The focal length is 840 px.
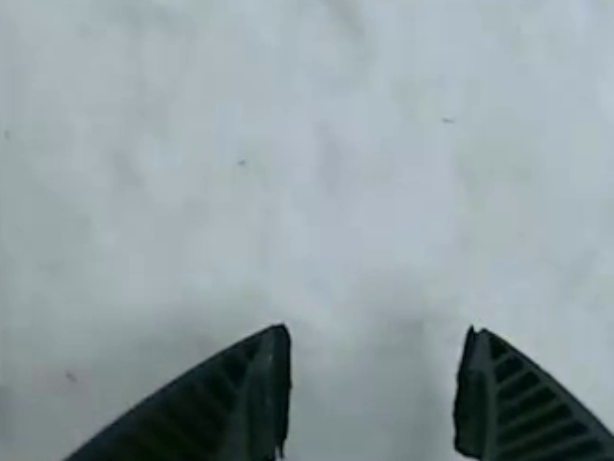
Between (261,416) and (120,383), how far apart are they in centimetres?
6.7

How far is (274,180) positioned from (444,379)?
0.192 ft

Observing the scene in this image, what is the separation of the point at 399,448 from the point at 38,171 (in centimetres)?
10.1

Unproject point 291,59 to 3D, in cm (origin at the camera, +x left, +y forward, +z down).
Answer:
(0.4, 19.6, -4.0)

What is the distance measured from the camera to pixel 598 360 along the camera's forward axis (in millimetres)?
186

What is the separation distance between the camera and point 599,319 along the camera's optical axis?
188 millimetres

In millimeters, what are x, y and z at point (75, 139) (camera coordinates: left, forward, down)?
(52, 193, -21)

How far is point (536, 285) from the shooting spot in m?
0.189

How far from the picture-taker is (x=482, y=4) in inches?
7.82

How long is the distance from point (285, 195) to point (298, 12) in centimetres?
4.4

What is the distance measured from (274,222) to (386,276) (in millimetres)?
28

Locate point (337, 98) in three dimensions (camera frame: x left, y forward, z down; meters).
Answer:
(-0.007, 0.195, -0.031)

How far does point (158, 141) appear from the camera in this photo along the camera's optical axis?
19.3 cm

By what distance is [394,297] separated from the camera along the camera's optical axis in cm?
18.9

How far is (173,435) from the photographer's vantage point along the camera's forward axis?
0.112 m

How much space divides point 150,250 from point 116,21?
0.177ft

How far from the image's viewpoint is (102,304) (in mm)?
188

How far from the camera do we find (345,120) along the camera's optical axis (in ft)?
0.638
